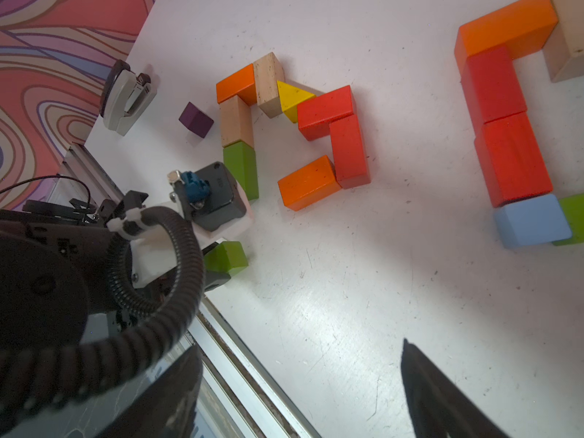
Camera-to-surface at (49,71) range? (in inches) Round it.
I'd estimate 19 inches.
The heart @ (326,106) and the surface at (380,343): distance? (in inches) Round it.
Estimated: 9 inches.
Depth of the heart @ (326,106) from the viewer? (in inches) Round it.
About 10 inches from the camera.
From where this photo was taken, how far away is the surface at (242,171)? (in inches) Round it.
The depth is 12 inches.
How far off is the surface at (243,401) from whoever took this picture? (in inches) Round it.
It's about 11 inches away.
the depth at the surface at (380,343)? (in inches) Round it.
9 inches from the camera.
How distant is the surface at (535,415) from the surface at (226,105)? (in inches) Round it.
roughly 16 inches
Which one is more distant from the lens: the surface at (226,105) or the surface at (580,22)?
My answer is the surface at (226,105).
